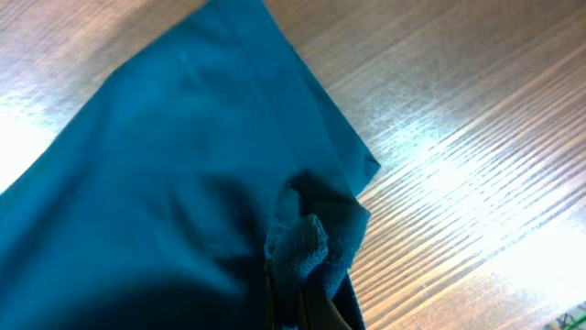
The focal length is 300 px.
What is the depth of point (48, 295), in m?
0.197
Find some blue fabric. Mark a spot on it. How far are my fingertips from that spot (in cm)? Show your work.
Where the fingertips would meet: pixel (289, 273), depth: about 9.5 cm
Blue fabric: pixel (202, 173), depth: about 18.5 cm
Ahead = object depth - fingertip depth = 18.5 - 9.5 = 9.0 cm
Right of the fingertips: about -5.4 cm
Down from the fingertips: about -2.9 cm
Distance = sqrt(ahead^2 + right^2 + down^2) = sqrt(9.0^2 + (-5.4)^2 + (-2.9)^2) = 10.9 cm
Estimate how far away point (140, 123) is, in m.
0.168
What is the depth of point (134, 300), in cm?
21.2
